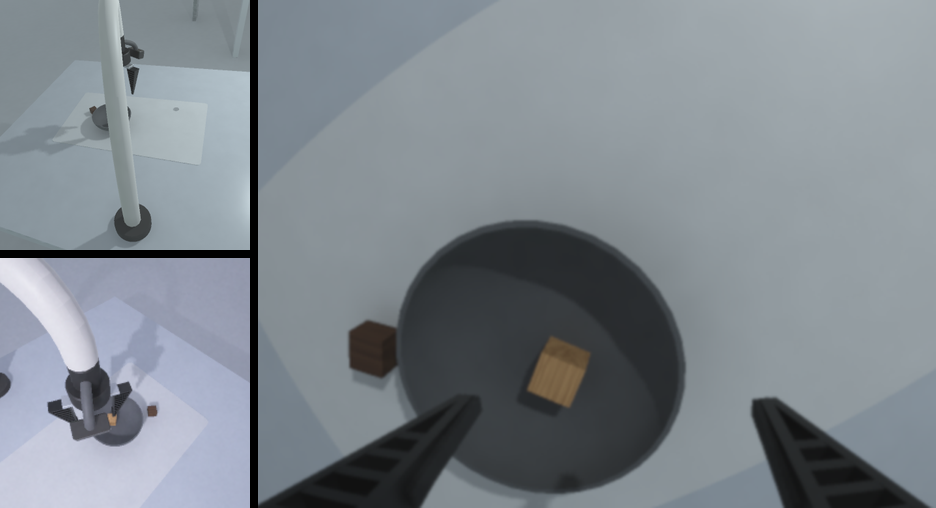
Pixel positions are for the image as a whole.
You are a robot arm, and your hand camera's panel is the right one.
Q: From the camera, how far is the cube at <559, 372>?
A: 22.4 centimetres
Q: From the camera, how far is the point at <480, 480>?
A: 27.3 centimetres
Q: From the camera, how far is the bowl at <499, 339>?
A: 24.9 centimetres
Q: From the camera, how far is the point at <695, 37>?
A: 21.4 centimetres
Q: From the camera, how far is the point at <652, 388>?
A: 22.7 centimetres
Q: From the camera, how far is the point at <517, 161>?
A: 23.5 centimetres
